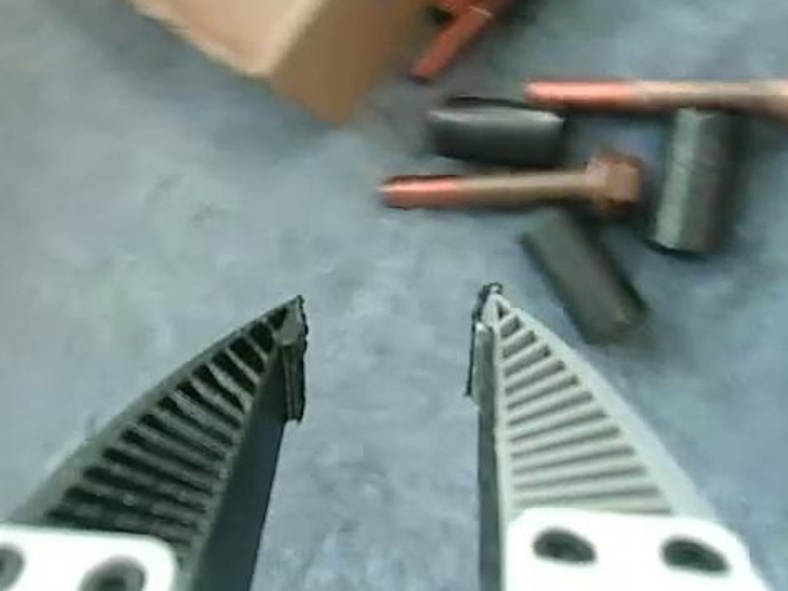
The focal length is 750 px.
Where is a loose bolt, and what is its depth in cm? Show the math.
Position in the image: (508, 188)
Edge pixels: (386, 204), (641, 176)
Size in the image = sqrt((641 - 386)^2 + (204 - 176)^2) = 257 px
True size ≈ 7.3 cm
Distance = focal length * true size / size in the image = 750 * 7.3 / 257 = 21.3 cm
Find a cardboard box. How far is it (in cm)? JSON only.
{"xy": [317, 37], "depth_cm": 20.7}
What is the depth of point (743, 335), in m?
0.18
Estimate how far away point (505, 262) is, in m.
0.21
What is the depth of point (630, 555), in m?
0.07
